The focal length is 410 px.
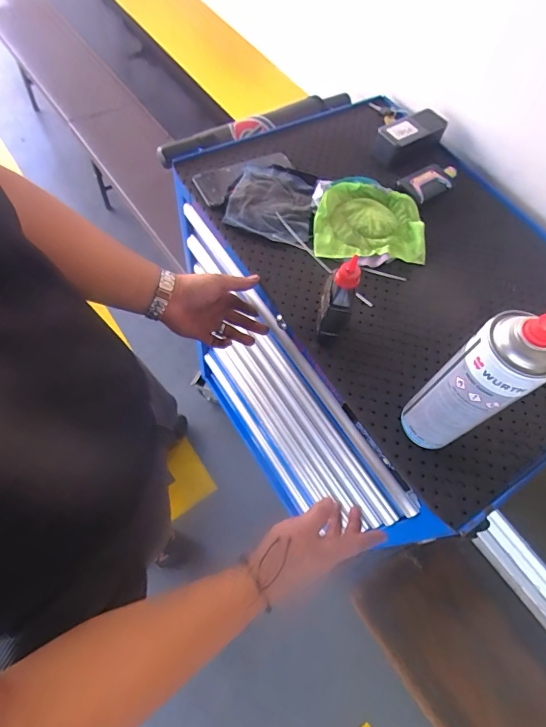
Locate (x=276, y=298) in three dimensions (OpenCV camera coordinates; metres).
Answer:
(0.005, -0.092, 0.576)

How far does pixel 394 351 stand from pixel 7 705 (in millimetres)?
512

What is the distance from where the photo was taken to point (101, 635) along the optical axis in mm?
352

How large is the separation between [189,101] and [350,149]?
5.398 ft

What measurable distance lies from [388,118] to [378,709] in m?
1.49

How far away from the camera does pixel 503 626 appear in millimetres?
1237

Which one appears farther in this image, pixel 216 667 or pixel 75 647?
pixel 216 667

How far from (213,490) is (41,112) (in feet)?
7.66

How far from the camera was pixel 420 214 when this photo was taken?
0.67 metres

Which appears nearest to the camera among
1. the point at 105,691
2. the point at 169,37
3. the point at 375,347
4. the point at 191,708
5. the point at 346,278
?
the point at 105,691

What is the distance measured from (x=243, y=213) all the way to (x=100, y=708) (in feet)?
1.97

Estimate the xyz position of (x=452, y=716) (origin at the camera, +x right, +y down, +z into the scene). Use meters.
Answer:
(0.499, 0.981, 1.137)

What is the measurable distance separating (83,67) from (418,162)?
6.449 feet

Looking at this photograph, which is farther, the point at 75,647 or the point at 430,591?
the point at 430,591

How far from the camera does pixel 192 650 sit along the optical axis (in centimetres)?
36.0

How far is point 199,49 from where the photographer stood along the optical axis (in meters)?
1.43

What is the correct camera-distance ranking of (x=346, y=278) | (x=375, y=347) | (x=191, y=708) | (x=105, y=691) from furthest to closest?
(x=191, y=708) → (x=375, y=347) → (x=346, y=278) → (x=105, y=691)

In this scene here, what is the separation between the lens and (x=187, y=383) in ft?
5.25

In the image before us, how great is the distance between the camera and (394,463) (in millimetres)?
485

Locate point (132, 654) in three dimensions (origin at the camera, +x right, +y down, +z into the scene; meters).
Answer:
(-0.119, 0.246, 0.345)

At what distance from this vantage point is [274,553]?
41.9cm

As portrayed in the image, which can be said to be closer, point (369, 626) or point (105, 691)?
point (105, 691)

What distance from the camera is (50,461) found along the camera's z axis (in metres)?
0.55
